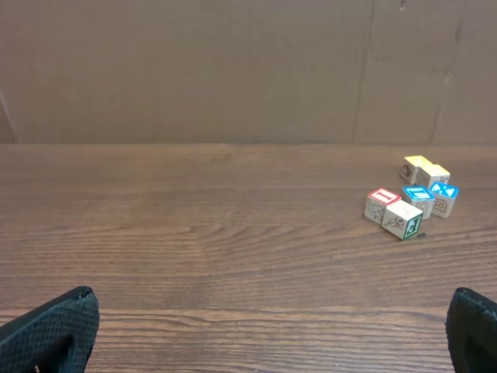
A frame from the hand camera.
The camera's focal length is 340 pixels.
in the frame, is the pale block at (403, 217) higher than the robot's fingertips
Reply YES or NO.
YES.

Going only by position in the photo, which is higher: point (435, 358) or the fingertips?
In the photo, the fingertips appear higher than point (435, 358).

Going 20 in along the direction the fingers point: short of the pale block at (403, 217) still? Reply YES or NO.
NO.

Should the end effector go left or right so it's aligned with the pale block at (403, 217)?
That's right.

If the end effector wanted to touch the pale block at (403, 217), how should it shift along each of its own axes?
Move the gripper 5.9 in right, 4.8 in down and 9.8 in forward.

